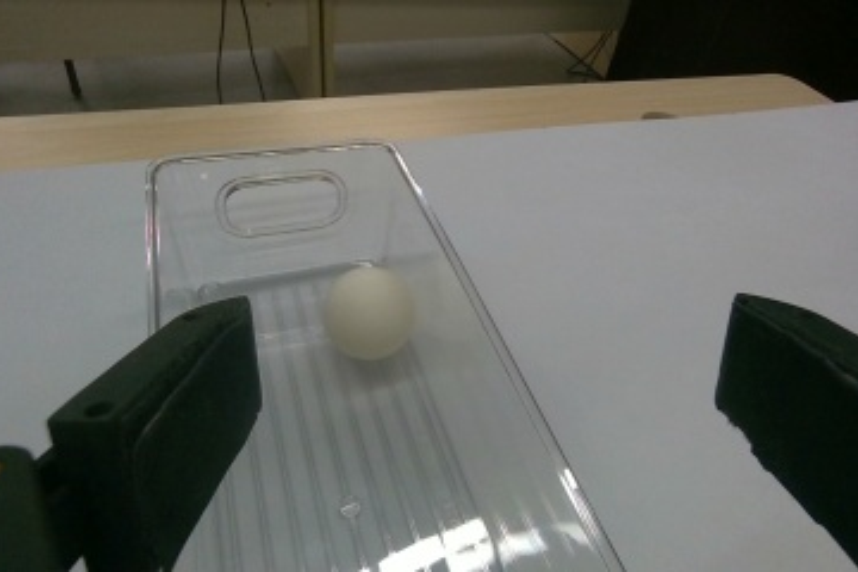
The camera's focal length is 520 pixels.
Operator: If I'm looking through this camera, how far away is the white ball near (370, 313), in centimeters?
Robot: Estimated at 22.0 cm.
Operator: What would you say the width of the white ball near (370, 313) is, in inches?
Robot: Approximately 1.5 in.
